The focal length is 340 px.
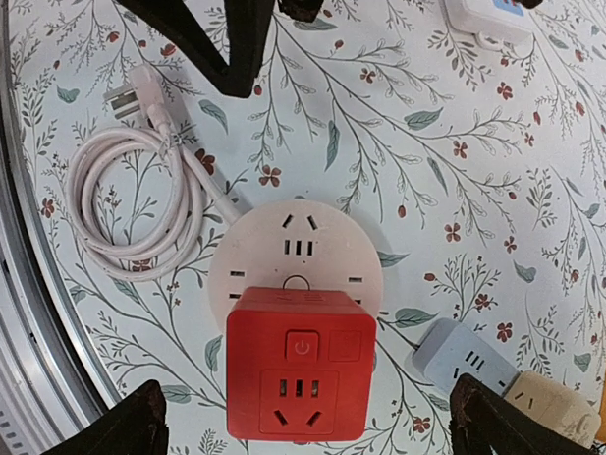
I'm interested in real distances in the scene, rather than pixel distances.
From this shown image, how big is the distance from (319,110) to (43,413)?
328 mm

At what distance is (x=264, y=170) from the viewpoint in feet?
0.704

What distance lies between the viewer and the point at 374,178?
21.9cm

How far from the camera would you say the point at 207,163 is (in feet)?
0.696

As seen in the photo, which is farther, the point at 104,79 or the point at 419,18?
the point at 419,18

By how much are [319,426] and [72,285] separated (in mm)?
194

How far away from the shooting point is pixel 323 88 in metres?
0.220

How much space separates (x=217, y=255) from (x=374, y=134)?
0.131m

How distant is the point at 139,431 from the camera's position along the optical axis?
0.244 ft

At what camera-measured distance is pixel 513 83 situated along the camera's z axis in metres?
0.234

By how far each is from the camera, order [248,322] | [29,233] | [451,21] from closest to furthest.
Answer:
[248,322]
[29,233]
[451,21]

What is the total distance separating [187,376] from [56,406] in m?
0.128

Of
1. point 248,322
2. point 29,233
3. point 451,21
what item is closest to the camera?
point 248,322

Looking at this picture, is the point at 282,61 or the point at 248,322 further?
the point at 282,61

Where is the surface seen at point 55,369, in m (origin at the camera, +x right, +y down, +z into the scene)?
(-0.193, 0.111, 0.195)

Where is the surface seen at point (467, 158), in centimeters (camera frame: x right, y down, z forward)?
(12.2, -5.1, 22.5)

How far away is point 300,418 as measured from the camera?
124 mm

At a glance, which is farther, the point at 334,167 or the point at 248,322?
the point at 334,167

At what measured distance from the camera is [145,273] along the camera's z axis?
7.94 inches

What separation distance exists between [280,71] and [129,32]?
0.132 meters

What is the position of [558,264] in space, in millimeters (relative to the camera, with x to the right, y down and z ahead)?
(218, 32, 228)

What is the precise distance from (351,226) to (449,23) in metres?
0.206

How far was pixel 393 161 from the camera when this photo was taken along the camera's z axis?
22.1 cm
